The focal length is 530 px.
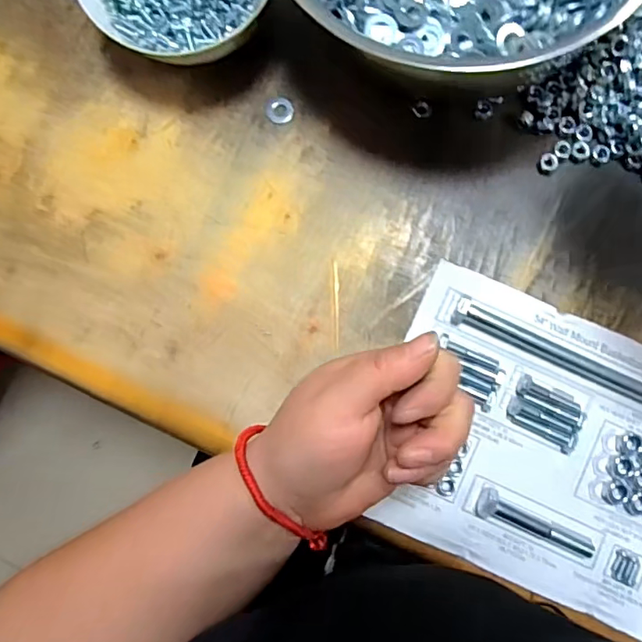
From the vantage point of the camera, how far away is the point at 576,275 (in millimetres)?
369

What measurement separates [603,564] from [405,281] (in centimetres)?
24.1

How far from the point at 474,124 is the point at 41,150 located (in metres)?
0.320

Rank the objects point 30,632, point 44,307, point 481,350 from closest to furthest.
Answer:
point 30,632
point 481,350
point 44,307

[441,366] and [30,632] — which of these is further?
[30,632]

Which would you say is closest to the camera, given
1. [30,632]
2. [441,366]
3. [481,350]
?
[441,366]

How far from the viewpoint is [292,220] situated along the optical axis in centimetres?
39.6

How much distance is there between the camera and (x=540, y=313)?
365mm

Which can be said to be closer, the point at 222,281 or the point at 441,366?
the point at 441,366

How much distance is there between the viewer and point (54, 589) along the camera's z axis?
0.936 ft

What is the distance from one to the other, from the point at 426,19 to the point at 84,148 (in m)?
0.259

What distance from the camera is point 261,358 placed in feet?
1.264

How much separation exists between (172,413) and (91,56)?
0.897 feet

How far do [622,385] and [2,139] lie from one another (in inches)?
19.04

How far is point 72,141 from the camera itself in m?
0.416

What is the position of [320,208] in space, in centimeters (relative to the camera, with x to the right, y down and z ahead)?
(0.2, -8.2, 39.4)

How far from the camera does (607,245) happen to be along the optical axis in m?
0.368

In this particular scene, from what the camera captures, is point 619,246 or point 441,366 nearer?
point 441,366

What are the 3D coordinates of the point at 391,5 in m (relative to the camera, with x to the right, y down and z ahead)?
(0.044, -0.188, 0.318)

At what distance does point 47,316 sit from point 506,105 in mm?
366

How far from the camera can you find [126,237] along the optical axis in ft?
1.329

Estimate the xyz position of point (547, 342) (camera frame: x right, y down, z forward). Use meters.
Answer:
(0.163, 0.015, 0.361)

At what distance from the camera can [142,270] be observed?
402mm
